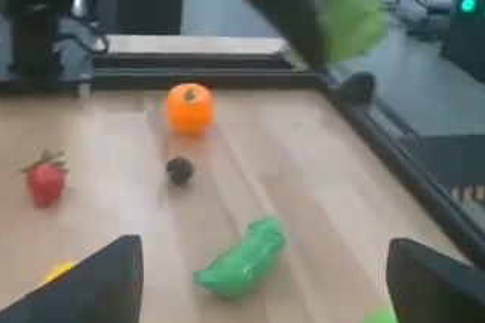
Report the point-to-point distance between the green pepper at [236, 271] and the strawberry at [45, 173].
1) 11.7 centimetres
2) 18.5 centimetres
2)
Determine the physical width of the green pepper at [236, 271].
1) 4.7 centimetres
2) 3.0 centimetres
2)
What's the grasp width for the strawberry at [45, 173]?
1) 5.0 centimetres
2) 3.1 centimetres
2)
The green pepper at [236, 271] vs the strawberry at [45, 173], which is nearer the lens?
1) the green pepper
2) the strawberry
1)
